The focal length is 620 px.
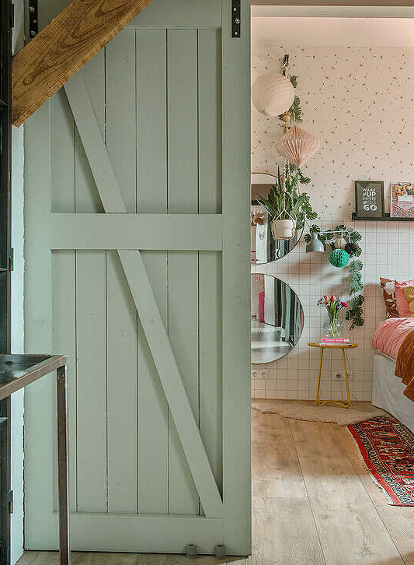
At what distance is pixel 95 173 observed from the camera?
2568 millimetres

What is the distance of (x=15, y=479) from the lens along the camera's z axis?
252 centimetres

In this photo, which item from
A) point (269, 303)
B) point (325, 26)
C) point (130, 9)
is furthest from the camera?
point (269, 303)

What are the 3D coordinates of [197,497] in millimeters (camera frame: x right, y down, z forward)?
(-38, 885, 2574)

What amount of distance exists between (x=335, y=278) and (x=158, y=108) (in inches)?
129

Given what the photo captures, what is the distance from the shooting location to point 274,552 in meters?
2.56

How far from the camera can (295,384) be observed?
5.49 metres

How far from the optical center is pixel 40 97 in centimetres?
239

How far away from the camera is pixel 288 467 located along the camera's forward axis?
3.69m

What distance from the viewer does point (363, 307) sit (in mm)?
5461

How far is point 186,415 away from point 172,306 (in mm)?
447

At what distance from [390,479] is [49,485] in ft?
6.28

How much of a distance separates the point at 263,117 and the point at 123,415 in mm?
3709

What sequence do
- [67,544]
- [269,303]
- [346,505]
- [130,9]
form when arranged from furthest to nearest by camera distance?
[269,303] > [346,505] > [130,9] > [67,544]

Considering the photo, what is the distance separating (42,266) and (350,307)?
350 centimetres

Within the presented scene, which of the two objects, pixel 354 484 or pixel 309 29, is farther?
pixel 309 29

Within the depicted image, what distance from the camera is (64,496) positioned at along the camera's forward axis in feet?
5.46

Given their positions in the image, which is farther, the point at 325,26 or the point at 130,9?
the point at 325,26

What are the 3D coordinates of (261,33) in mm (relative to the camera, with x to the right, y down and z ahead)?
(455, -2079, 5180)

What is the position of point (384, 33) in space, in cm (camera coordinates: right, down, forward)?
(139, -194, 483)

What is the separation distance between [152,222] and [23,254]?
1.80ft

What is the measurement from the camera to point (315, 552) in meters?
2.55
